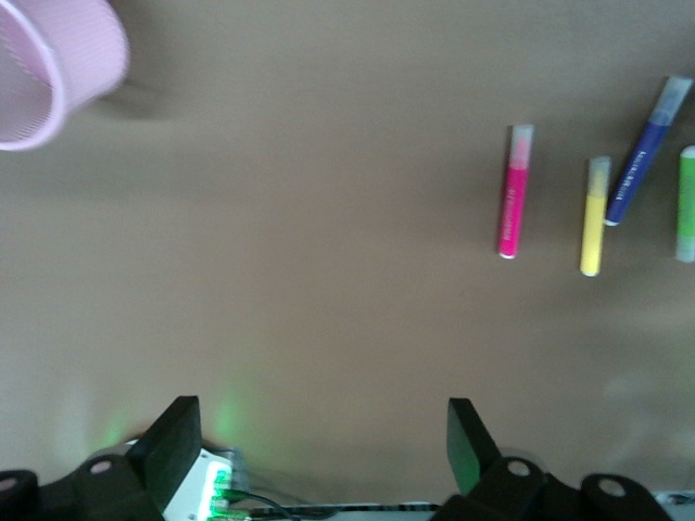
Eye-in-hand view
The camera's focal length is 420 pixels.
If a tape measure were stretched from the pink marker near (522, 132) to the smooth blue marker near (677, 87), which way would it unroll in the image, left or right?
right
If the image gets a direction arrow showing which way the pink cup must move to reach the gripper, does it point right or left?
right
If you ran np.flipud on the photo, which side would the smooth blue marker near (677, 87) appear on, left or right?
right
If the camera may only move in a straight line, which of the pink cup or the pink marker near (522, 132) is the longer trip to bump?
the pink marker
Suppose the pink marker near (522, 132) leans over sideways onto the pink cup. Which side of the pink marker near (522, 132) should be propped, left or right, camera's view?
left
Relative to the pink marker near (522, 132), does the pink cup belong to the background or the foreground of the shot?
the foreground
